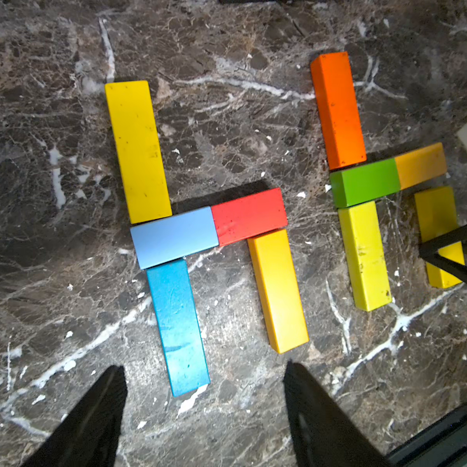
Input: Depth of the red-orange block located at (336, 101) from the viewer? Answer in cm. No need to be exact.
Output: around 22 cm
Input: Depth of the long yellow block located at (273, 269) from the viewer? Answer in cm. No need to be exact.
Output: around 21 cm
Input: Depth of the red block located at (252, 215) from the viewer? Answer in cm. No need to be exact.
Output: around 20 cm
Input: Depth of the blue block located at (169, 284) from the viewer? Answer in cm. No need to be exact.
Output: around 19 cm
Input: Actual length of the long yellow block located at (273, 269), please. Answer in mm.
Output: around 91 mm
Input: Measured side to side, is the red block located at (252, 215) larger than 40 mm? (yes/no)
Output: no
